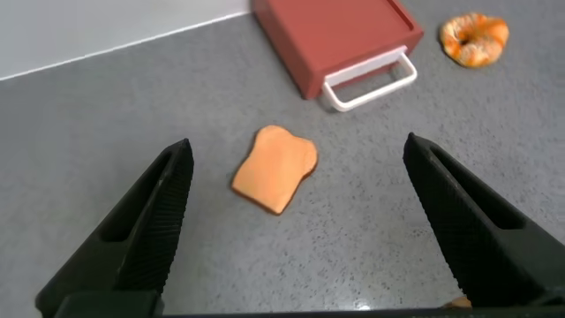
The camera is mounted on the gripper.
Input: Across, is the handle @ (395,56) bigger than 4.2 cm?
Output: yes
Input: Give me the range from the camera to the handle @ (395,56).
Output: 18 in
